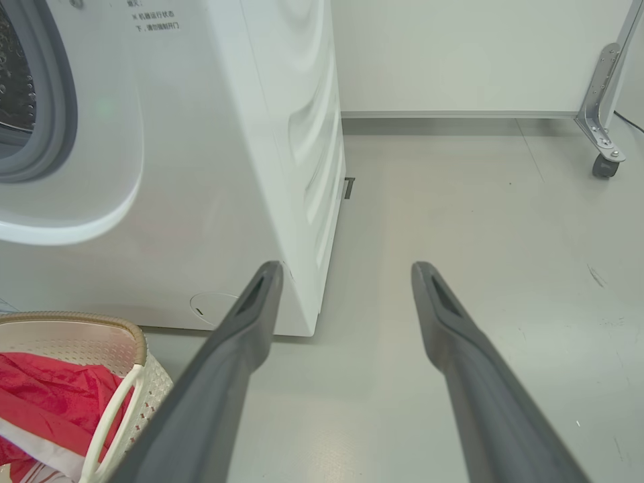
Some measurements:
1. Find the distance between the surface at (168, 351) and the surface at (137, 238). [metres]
About 0.236 m apart.
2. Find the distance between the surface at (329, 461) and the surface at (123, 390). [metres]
About 0.246 m apart.
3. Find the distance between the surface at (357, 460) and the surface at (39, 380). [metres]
About 0.369 m apart.
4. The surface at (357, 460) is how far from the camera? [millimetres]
Looks like 375 mm.
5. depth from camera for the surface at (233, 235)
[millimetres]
Maybe 329 mm.
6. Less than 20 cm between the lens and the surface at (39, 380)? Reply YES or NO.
NO
